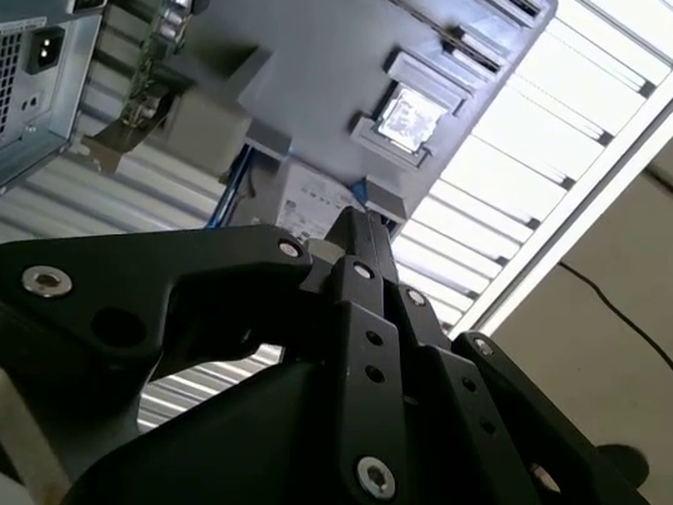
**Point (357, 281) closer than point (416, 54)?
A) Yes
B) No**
A

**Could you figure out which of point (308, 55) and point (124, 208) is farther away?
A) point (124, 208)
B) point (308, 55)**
A

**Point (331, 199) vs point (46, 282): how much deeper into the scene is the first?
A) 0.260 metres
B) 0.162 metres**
A

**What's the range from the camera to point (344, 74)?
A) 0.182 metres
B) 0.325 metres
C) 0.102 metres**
B

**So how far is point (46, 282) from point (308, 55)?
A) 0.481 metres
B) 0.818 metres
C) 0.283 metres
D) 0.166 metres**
C

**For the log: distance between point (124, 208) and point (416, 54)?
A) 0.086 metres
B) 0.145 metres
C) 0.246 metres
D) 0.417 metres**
C

